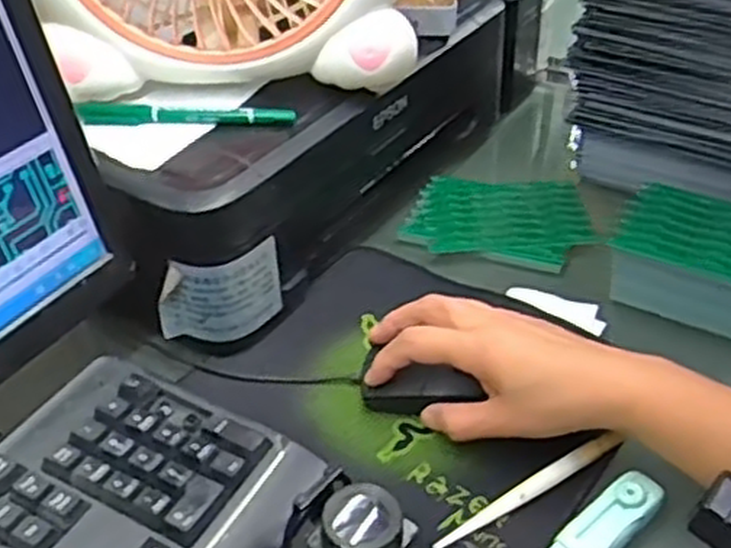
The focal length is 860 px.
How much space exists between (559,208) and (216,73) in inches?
11.05

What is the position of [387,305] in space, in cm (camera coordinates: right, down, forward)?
(1.6, 2.2, 59.5)

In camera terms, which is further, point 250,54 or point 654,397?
point 250,54

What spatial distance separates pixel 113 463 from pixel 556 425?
23.5 cm

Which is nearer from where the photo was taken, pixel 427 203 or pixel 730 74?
pixel 730 74

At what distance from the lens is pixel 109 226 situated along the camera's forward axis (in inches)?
20.46

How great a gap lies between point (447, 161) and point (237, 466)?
373 mm

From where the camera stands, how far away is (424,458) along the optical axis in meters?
0.489

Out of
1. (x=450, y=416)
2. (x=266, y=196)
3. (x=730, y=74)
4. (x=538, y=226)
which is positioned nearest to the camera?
(x=450, y=416)

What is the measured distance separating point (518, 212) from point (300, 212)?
0.611 feet

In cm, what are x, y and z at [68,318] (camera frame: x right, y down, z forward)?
(-18.0, 2.7, 53.2)

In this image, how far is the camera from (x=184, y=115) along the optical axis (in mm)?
552

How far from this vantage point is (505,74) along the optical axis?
0.778 m

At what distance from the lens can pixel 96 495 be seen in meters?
0.442

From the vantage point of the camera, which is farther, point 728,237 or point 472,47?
point 472,47

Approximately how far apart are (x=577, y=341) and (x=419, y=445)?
0.363 feet

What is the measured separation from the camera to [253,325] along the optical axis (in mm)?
561

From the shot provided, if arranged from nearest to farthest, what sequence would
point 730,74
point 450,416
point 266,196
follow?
point 450,416
point 266,196
point 730,74

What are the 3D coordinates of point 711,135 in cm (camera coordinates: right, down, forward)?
(25.8, -10.3, 62.5)

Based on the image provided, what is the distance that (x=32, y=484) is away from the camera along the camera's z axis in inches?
17.45

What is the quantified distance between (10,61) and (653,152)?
1.504ft

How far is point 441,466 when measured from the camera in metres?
0.485

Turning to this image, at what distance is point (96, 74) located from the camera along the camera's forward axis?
1.829 feet
